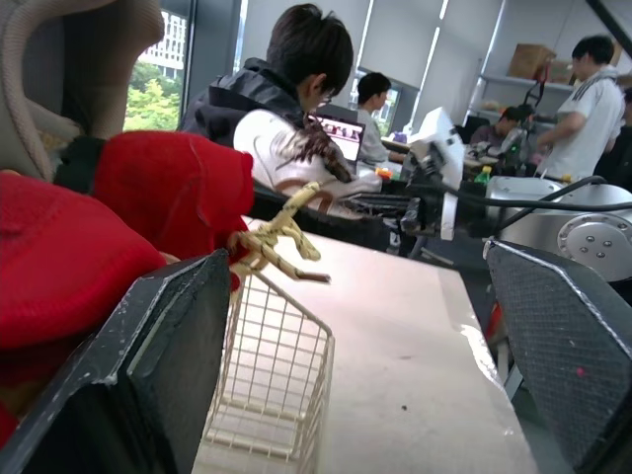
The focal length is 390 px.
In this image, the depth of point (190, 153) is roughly 13 centimeters.
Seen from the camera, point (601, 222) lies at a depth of 27 centimeters.
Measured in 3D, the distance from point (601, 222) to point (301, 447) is 27 centimeters.
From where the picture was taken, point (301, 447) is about 29 centimeters away.
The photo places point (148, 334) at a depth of 6 centimeters.
